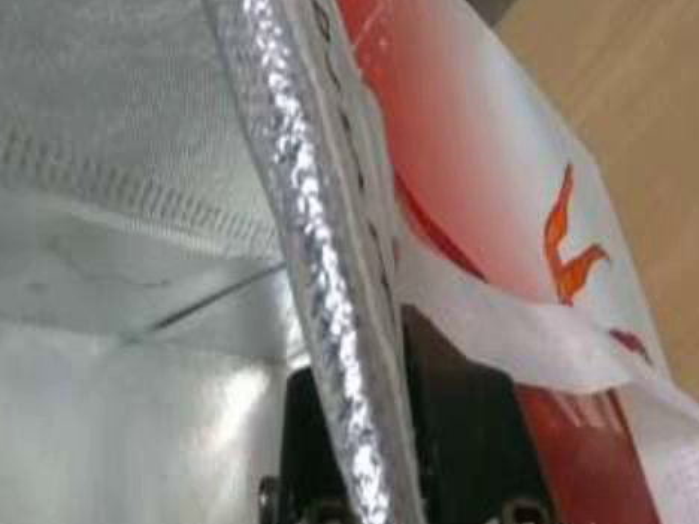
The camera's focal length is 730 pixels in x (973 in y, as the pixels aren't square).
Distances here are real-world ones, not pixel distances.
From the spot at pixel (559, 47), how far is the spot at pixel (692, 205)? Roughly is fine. Approx. 19 cm
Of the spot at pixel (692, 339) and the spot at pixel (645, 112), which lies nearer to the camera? The spot at pixel (692, 339)
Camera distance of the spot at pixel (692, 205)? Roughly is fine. Approx. 44 cm
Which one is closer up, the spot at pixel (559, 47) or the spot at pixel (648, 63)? The spot at pixel (648, 63)
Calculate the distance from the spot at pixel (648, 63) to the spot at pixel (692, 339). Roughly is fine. Approx. 18 cm
